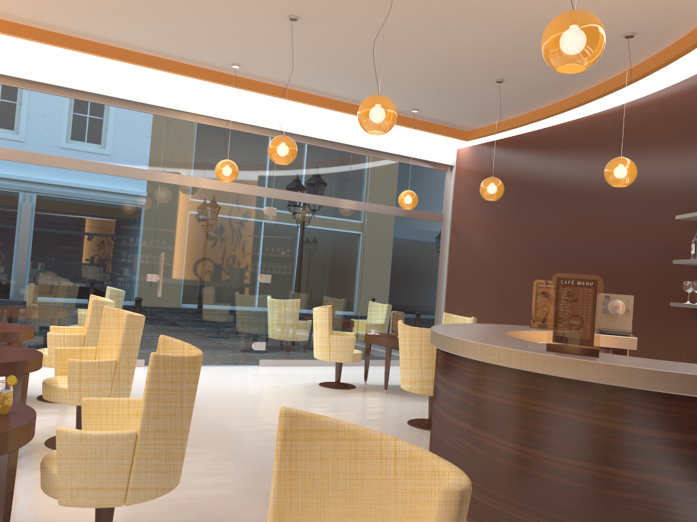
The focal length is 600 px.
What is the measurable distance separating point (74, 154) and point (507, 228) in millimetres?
6197

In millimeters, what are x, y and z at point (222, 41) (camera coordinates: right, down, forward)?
(-1451, -2523, 6937)

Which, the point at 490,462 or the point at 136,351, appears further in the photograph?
the point at 136,351

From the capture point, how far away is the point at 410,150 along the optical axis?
10.1 meters

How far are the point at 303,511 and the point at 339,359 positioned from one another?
5.84 metres

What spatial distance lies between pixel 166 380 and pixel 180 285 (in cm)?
589

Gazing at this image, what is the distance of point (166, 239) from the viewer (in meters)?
8.22

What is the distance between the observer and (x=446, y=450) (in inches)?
144

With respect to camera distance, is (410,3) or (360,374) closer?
(410,3)

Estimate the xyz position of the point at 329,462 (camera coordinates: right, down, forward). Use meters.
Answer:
(-0.05, 0.56, 1.67)

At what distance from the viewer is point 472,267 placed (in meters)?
9.94

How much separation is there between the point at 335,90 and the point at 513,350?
6.09 meters

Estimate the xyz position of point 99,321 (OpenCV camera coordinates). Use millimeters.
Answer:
(-2404, 580, 5816)

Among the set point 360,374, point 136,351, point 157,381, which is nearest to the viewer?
point 157,381

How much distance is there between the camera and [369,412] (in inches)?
251

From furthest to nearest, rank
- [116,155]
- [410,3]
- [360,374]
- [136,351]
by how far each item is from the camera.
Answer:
[360,374] → [116,155] → [410,3] → [136,351]

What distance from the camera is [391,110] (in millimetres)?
4401

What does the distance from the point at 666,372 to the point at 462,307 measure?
7.40m

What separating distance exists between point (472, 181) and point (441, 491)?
932 centimetres

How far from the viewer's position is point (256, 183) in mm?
8842

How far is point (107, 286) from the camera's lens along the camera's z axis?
786 cm

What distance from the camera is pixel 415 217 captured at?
10222 mm

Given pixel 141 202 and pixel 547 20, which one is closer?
pixel 547 20
